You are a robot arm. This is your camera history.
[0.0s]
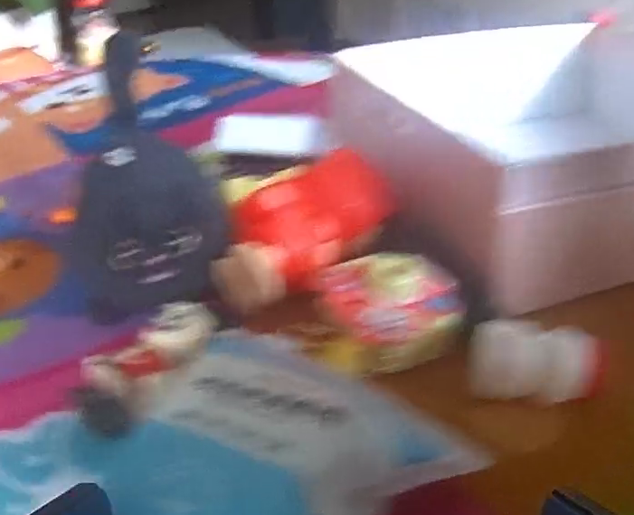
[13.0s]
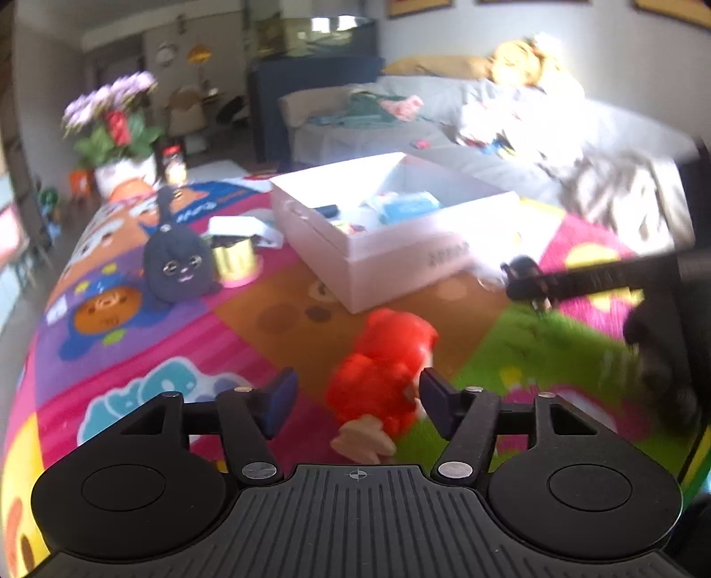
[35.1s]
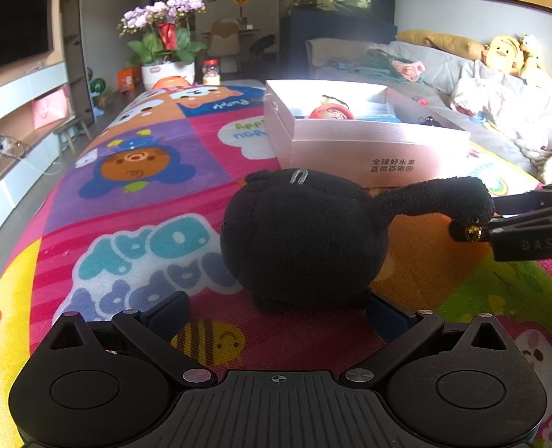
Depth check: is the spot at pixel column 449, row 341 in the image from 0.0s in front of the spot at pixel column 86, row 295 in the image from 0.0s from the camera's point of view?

Yes.

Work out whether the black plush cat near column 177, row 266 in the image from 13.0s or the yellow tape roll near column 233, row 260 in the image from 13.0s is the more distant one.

yellow tape roll

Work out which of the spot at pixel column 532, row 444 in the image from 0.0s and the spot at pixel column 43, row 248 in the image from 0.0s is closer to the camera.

spot at pixel column 532, row 444 in the image from 0.0s

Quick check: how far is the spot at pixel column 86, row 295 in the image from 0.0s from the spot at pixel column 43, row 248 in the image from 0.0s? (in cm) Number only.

6.0

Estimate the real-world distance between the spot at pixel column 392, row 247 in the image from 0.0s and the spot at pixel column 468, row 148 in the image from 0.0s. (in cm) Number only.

7.1

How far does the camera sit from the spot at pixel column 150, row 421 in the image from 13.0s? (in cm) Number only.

7.8

